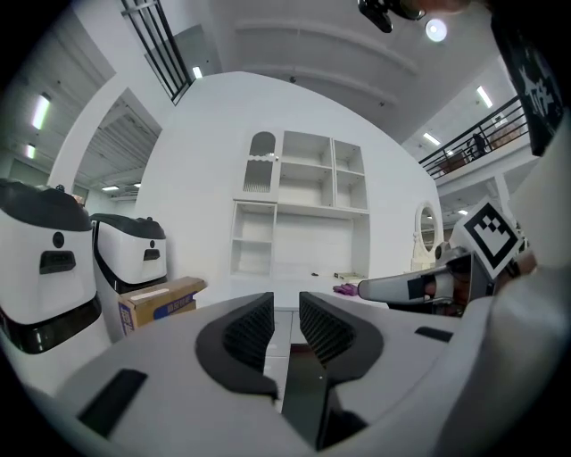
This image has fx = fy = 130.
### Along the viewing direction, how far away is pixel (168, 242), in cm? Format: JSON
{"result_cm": 98.3}

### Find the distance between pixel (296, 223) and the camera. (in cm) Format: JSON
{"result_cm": 109.4}

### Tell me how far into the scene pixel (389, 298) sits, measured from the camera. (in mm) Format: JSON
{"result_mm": 110}

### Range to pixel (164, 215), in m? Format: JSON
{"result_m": 1.010}

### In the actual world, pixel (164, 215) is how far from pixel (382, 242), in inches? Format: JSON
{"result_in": 81.8}

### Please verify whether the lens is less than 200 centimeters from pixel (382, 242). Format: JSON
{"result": true}

